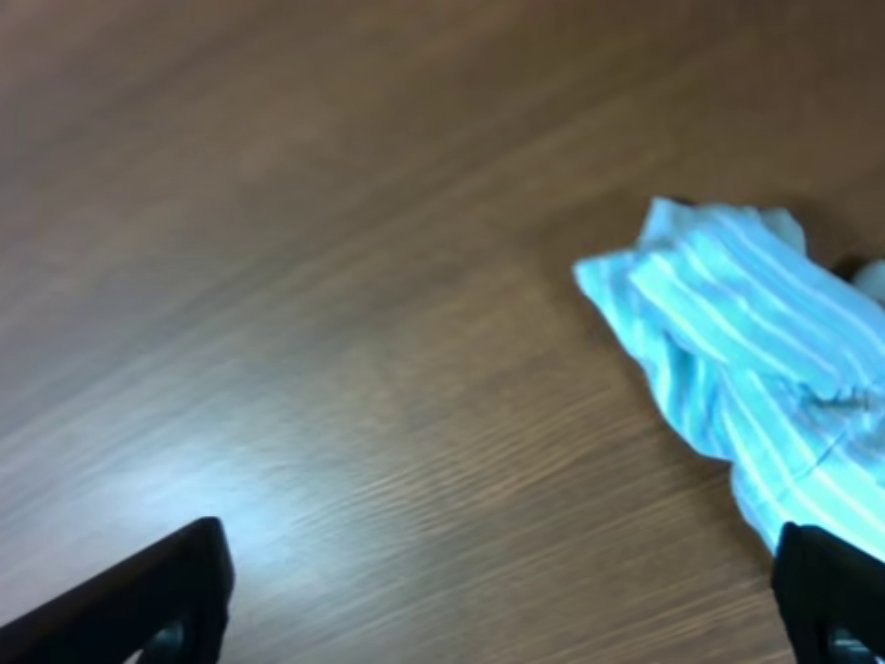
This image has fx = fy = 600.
To line up with the garment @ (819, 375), the gripper must shift right.
Along the gripper's pointing direction, the garment lies ahead of the fingertips by 11.1 cm.
